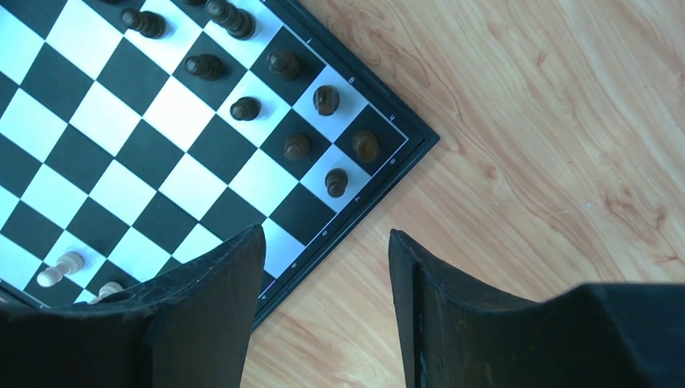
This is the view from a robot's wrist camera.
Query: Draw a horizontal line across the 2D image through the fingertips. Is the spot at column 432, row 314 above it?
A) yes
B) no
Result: B
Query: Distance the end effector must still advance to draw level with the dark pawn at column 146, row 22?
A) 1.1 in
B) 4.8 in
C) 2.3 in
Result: B
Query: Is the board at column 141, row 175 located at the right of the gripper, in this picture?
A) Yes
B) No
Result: B
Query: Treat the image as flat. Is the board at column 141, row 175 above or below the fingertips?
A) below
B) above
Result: B
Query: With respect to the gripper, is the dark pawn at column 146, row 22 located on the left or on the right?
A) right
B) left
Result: B
